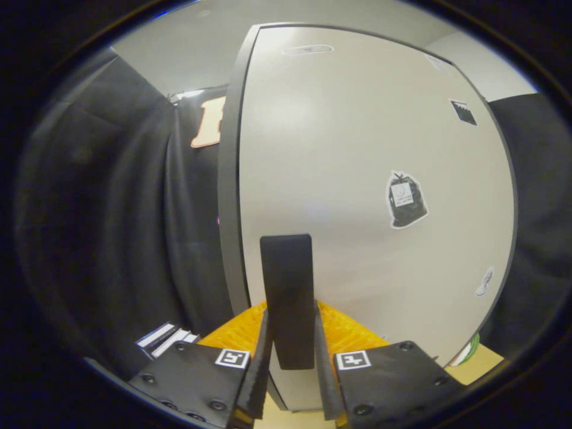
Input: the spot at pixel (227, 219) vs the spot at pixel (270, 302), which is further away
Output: the spot at pixel (227, 219)
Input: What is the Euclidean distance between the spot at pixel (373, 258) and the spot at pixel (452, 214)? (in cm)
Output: 9.5 centimetres
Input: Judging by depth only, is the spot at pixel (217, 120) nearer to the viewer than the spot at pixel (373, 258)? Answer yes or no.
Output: no
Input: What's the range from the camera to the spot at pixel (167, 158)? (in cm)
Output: 66.7 centimetres
